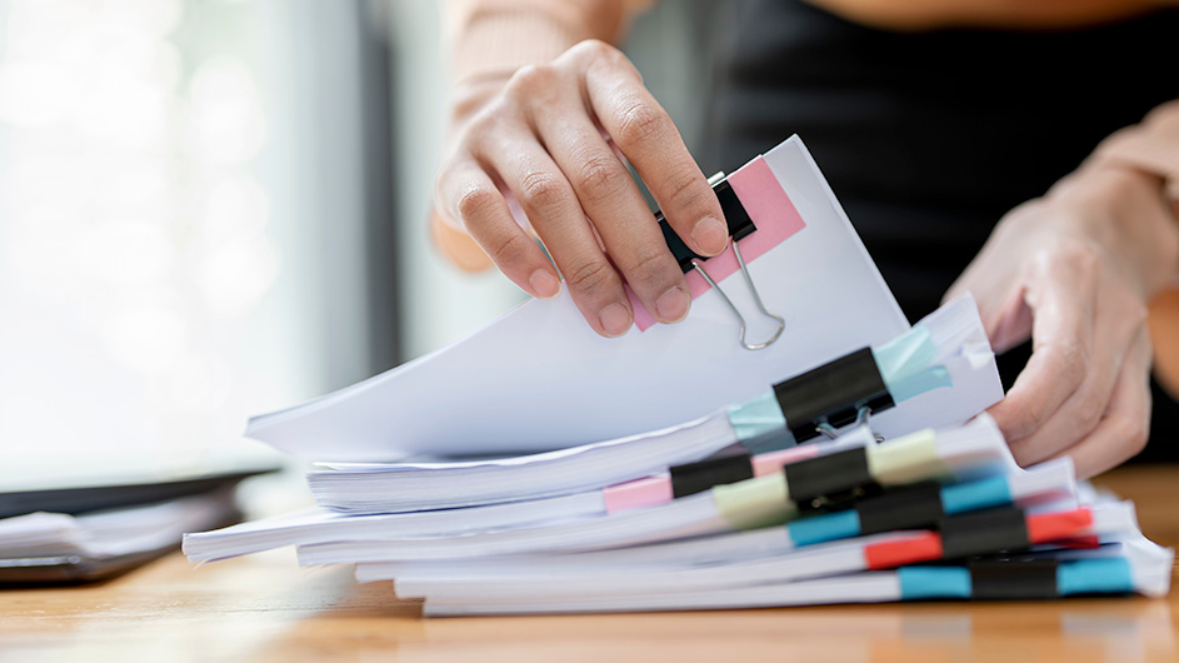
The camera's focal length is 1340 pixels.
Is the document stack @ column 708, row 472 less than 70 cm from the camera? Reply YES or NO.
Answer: YES
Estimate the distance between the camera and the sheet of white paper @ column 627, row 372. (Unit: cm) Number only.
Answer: 41.7
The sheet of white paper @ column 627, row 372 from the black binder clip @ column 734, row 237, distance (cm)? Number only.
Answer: 5.4
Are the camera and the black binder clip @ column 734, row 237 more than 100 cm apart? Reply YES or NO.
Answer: NO
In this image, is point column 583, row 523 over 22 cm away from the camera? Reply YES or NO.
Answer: YES
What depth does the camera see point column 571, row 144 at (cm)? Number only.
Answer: 42.8
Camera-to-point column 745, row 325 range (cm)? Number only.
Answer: 41.5
